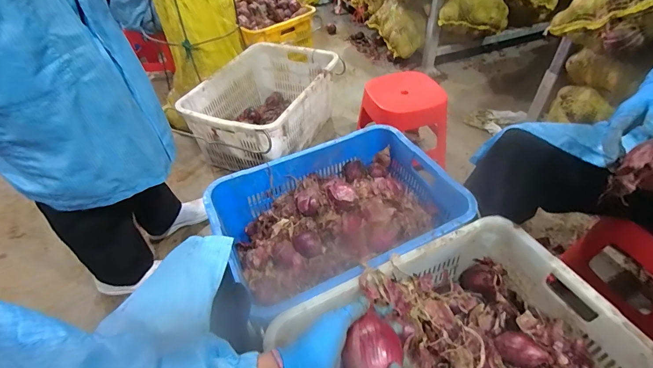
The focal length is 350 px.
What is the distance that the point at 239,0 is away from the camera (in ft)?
6.29

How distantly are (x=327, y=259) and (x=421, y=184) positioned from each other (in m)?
0.37

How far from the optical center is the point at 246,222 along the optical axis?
1.03 m

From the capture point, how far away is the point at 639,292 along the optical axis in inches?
37.39

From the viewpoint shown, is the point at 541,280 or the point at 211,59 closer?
the point at 541,280

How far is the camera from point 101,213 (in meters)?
0.83

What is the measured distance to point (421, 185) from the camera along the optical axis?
40.57 inches

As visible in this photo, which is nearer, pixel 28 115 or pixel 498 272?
pixel 28 115

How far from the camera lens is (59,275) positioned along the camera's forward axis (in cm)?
112.2

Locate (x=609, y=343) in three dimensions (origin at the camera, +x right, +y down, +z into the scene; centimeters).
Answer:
(53.2, 29.8, 65.3)

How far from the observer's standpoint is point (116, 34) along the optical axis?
713 mm

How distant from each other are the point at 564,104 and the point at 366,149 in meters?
0.70

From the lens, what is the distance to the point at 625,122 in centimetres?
55.9

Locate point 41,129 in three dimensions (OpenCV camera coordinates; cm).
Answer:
(-49.3, -9.5, 59.8)

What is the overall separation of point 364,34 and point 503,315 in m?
1.90

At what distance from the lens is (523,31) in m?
1.96

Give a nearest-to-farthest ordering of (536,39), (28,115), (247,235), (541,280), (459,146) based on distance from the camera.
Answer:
(28,115), (541,280), (247,235), (459,146), (536,39)

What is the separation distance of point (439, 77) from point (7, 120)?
70.43 inches

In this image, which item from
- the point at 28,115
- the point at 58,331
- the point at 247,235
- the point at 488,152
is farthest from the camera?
the point at 247,235

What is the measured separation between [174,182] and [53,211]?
0.66 metres

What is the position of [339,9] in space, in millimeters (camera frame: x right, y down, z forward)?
(99, -1290, 2541)

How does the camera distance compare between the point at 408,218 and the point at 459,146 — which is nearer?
the point at 408,218

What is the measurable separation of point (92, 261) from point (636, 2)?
1502 mm
